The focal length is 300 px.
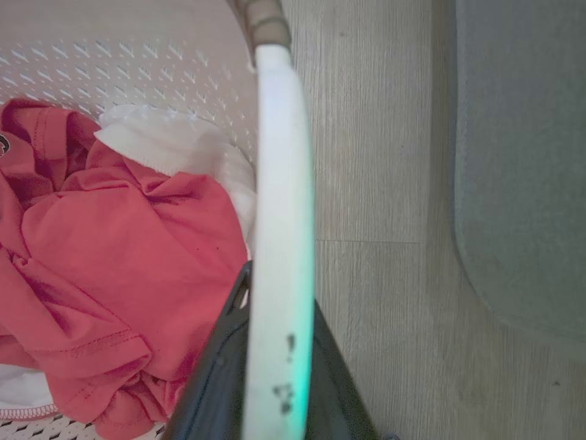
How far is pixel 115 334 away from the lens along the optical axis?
15.9 centimetres

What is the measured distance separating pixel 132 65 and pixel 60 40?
3.5 centimetres

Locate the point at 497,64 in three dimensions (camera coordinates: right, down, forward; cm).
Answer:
(12.5, -9.5, 18.9)

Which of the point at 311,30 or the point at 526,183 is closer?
the point at 526,183

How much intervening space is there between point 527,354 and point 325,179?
1.010 feet

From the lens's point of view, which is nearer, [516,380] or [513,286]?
[513,286]

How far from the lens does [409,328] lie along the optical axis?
36.3 centimetres

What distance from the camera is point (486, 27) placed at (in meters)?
0.20

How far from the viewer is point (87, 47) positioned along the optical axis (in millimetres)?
144

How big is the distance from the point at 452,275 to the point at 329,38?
13.52 inches

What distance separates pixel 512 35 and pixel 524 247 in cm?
12.1

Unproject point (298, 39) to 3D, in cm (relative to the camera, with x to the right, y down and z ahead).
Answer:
(0.8, -24.9, 40.9)

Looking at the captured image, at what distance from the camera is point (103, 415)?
16.6 cm

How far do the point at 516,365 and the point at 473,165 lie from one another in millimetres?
284

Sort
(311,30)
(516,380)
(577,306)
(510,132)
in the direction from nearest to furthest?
(577,306) → (510,132) → (516,380) → (311,30)

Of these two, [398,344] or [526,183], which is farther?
[398,344]

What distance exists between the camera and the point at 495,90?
189 mm

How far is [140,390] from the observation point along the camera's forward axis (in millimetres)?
174

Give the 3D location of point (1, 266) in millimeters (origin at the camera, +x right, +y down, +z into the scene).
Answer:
(-162, 26, 149)

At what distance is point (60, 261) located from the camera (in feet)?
0.53

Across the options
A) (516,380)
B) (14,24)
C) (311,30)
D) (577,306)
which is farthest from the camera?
(311,30)

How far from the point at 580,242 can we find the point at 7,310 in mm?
280

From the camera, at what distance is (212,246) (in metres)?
0.18
